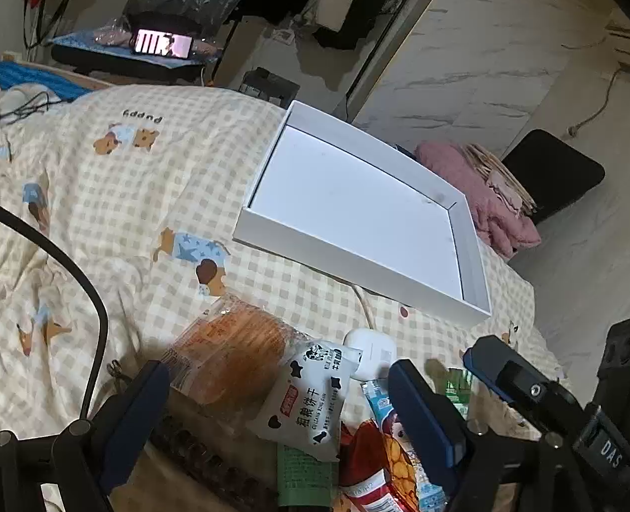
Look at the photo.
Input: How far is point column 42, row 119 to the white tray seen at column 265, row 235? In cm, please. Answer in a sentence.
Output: The Euclidean distance from point column 42, row 119 to the white tray seen at column 265, row 235 measures 36.8 centimetres.
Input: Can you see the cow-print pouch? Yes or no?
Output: Yes
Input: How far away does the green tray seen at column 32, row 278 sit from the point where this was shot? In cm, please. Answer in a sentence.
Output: I can't find the green tray in this picture.
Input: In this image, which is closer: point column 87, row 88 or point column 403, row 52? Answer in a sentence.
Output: Comparing how far point column 87, row 88 and point column 403, row 52 are from the camera, the nearer is point column 87, row 88.
